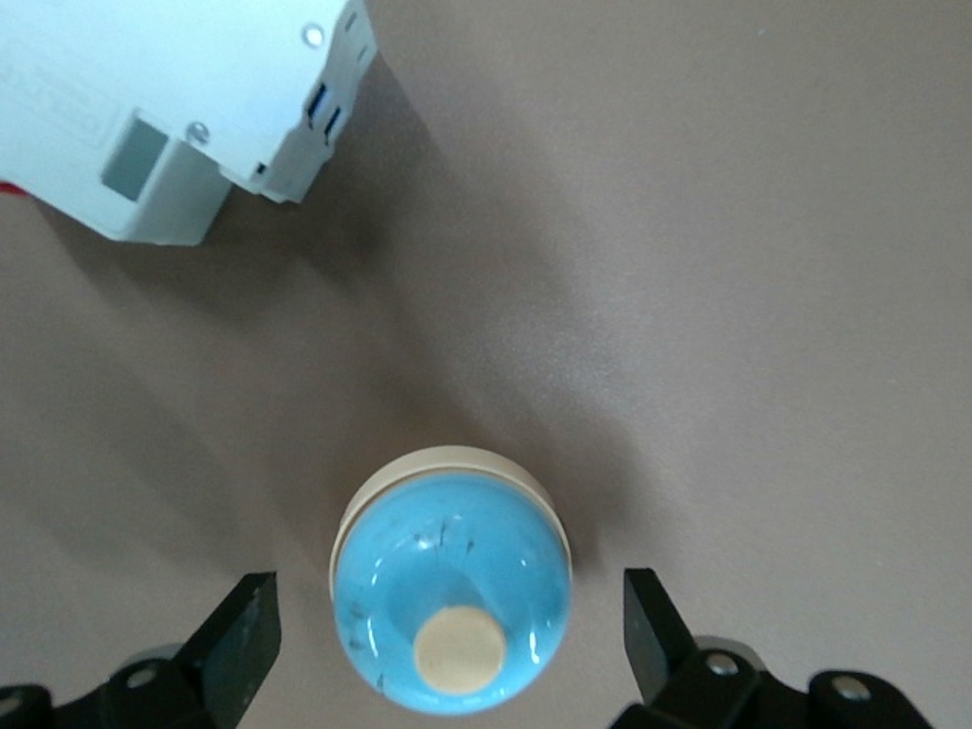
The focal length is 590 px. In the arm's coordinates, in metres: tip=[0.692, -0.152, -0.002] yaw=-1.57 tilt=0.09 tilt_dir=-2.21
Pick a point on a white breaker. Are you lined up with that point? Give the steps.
White breaker: pixel (143, 107)
Where the gripper would land: (450, 580)
Gap right in the picture ≈ -0.055 m
Gap up in the picture ≈ 0.116 m
Picture right, in the arm's axes = (cos(yaw), sin(yaw)) = (cos(-1.57), sin(-1.57)) = (0.001, -1.000)
Picture up, in the arm's axes = (-sin(yaw), cos(yaw)) = (1.000, 0.001)
Move = gap right × picture right + gap up × picture up = -0.055 × (0.001, -1.000) + 0.116 × (1.000, 0.001) = (0.116, 0.055) m
New position = tip + move = (0.692, -0.152) + (0.116, 0.055) = (0.808, -0.097) m
Length of the move = √(0.116² + 0.055²) = 0.128 m
Lined up (within 0.02 m)? 0.128 ≥ 0.02, so no
